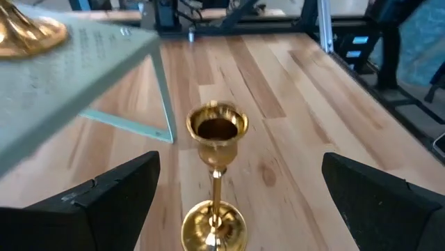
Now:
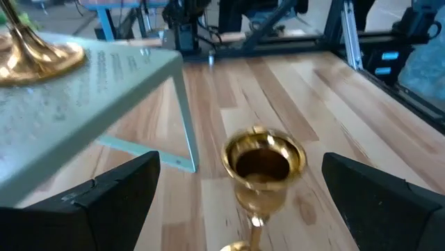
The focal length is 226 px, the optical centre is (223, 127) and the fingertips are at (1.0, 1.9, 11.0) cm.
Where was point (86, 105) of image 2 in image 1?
[71, 81]
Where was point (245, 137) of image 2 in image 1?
[205, 109]
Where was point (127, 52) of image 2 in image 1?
[108, 31]
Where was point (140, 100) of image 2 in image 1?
[124, 78]
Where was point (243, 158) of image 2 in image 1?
[204, 126]
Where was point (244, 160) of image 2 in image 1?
[205, 128]
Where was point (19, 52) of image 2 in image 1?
[4, 29]
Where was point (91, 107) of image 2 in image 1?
[76, 83]
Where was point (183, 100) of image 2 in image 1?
[161, 76]
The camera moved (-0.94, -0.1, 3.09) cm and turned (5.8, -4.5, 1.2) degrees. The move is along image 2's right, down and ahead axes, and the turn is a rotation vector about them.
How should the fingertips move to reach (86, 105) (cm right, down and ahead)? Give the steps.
Match in image 1: (71, 81)
Lens distortion: small, but there's too little parallax to triangulate reliably
Depth ≈ 13.1 cm
Right of the camera = (x − centre x) × depth ÷ focal length = (86 − 223) × 13.1 ÷ 226 = -7.9 cm
Down from the camera = (y − centre y) × depth ÷ focal length = (105 − 127) × 13.1 ÷ 226 = -1.3 cm
From the fingertips = (right, down, depth) − fingertips = (-7.9, -1.3, 13.1) − (1.0, 1.9, 11.0) = (-8.9, -3.2, 2.1) cm
Would closing now pinch that exact spot? no
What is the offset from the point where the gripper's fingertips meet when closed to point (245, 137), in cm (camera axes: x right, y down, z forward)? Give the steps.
Match in image 1: (205, 109)
Lens distortion: small
Without the rotation = (205, 109) rotated by (-5.8, 4.5, -1.2) degrees = (223, 132)
Disparity in x = 223 − 245 = -22 px
Pixels from centre = 223 − 223 = 0 px
Depth = (focal length × move right − pixels from centre × move ahead) ÷ disparity = (226 × (-0.94) − 0 × 3.09) ÷ (-22) = (-212.44 − 0) ÷ (-22) = -212.44 ÷ (-22) = 9.7 cm
Right of the camera = (x − centre x) × depth ÷ focal length = (245 − 223) × 9.7 ÷ 226 = 0.9 cm
Down from the camera = (y − centre y) × depth ÷ focal length = (137 − 127) × 9.7 ÷ 226 = 0.4 cm
From the fingertips = (right, down, depth) − fingertips = (0.9, 0.4, 9.7) − (1.0, 1.9, 11.0) = (-0.1, -1.5, -1.3) cm
Would closing now pinch that exact spot? no
